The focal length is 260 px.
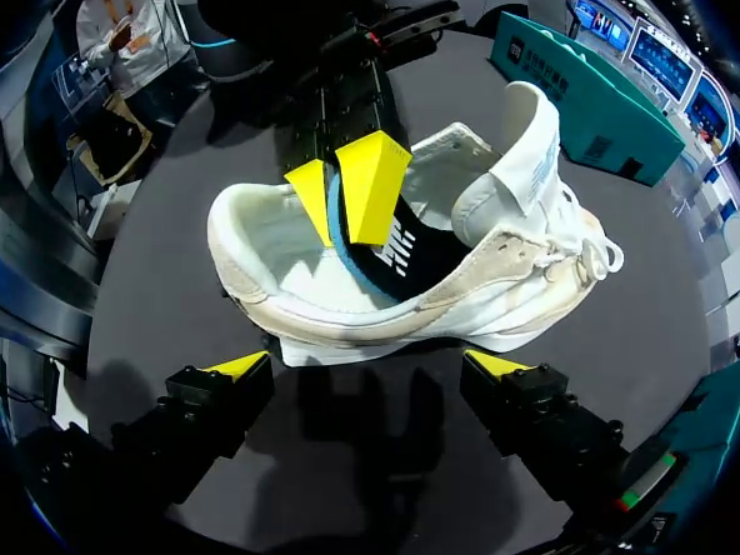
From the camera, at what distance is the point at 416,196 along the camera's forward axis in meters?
0.142

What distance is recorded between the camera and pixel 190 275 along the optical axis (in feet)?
0.662

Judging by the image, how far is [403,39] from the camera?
85 mm

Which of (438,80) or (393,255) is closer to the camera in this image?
(393,255)

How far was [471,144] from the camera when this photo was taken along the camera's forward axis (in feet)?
0.357

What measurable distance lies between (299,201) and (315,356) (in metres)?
0.099

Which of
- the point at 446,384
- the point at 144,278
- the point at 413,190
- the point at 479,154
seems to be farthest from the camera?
the point at 144,278

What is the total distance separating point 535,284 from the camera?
129 mm

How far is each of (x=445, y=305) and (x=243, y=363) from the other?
8.5 centimetres

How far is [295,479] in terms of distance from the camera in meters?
0.143

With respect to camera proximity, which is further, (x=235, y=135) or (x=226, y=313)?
(x=235, y=135)

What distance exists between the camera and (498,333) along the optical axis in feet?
0.504

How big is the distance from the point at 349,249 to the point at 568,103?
1.326ft

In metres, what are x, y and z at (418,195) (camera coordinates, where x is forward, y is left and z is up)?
(0.141, -0.027, 0.045)

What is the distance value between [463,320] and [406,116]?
0.912 ft

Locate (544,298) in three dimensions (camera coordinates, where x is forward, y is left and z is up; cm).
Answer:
(13.9, -10.8, -1.4)

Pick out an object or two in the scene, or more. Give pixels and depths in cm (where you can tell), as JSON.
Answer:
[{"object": "sneaker", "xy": [461, 286], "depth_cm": 9.9}, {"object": "insole", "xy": [386, 250]}]

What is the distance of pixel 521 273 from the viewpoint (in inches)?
4.14
